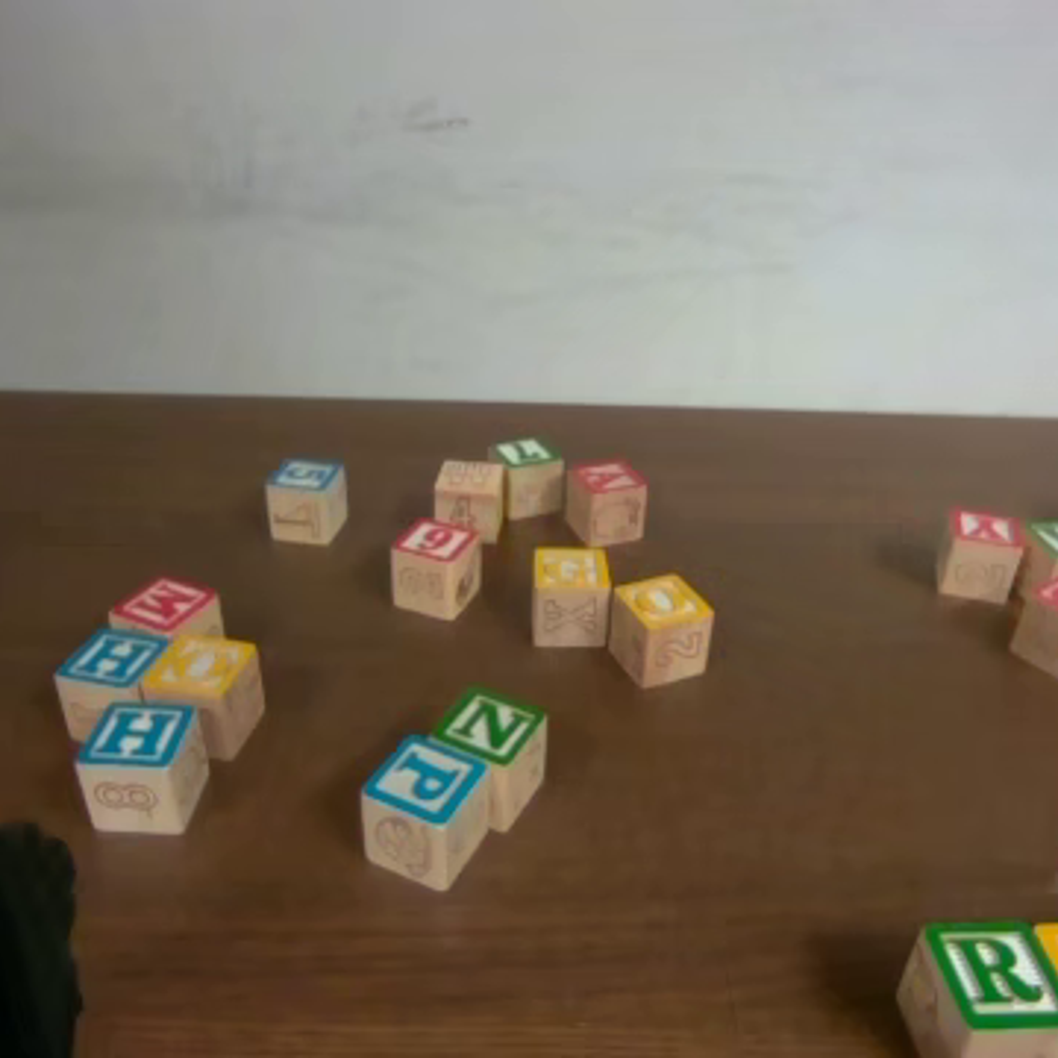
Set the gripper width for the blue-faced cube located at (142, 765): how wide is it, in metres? 0.039
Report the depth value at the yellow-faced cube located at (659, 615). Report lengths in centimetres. 37.6
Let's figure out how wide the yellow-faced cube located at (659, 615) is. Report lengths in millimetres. 44
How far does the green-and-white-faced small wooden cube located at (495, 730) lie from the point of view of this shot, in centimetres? 31.5
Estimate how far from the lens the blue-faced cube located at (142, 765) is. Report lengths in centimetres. 29.5
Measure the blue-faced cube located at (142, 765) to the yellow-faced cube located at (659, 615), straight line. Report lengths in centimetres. 19.3
